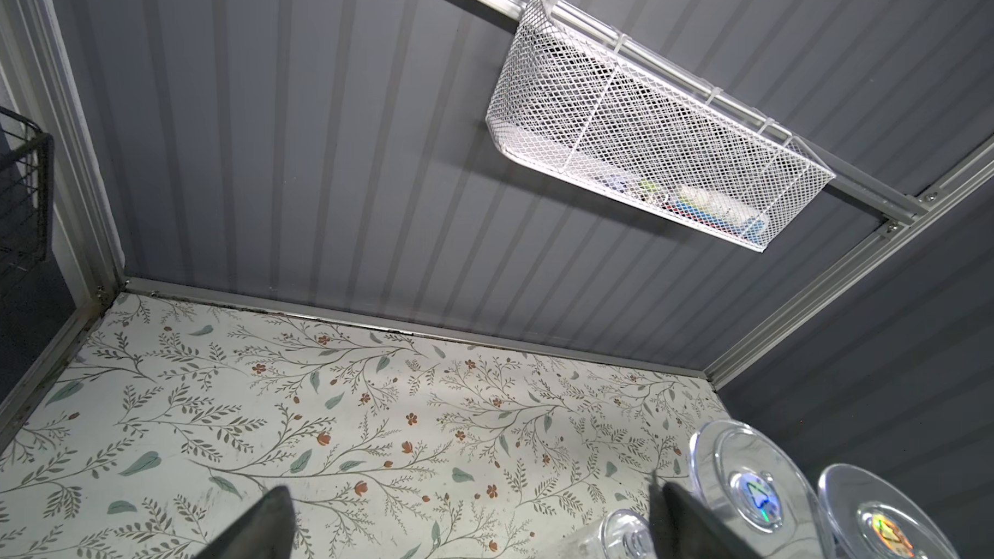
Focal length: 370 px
Q1. to point at the white basket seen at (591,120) how must the gripper move in left right and up down
(in centimeters) Use signs: + is right and down.
A1. (11, -7)

Q2. How far in front of the tool tip does the white basket sit along the approach axis, ignoring sideways offset? (in centimeters)
A2. 31

